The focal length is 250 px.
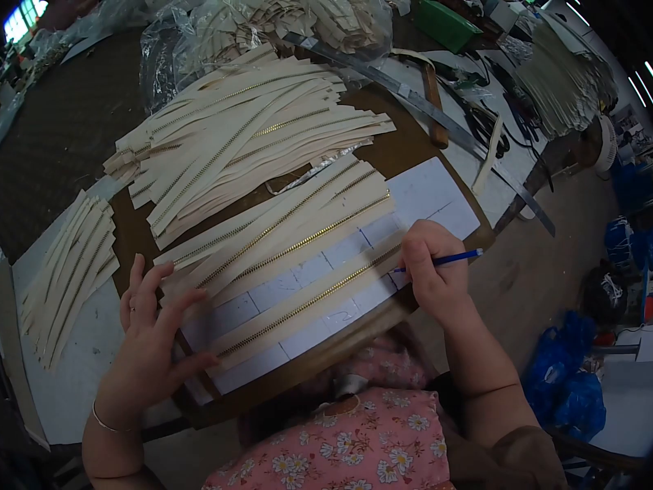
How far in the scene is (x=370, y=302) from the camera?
258 millimetres

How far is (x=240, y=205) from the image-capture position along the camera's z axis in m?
0.26

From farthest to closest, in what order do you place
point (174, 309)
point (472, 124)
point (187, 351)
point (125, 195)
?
point (472, 124)
point (125, 195)
point (187, 351)
point (174, 309)

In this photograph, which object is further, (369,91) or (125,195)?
(369,91)

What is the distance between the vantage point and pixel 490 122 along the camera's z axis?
368mm

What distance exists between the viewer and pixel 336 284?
10.11 inches

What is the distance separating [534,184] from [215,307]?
0.59 meters

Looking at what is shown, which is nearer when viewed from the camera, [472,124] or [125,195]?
[125,195]

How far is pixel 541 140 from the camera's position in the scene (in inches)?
16.95

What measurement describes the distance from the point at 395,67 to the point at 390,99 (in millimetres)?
107

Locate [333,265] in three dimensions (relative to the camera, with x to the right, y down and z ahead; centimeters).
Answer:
(0.7, 2.1, 25.9)

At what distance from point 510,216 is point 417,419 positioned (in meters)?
0.35

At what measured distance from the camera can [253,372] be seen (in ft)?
0.74

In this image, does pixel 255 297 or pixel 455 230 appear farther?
pixel 455 230

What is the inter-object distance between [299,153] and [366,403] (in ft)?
0.95

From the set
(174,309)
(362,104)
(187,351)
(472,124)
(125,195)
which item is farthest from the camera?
(472,124)

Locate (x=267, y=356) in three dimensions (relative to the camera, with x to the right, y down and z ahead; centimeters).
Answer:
(-5.9, 11.1, 22.9)

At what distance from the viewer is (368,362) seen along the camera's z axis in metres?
0.32

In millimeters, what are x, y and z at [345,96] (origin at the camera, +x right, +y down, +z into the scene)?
(29, -210, 310)

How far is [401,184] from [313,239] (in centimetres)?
12.9

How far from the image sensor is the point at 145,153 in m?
0.23

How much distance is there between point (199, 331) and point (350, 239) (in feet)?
0.61

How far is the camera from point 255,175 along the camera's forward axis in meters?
0.26
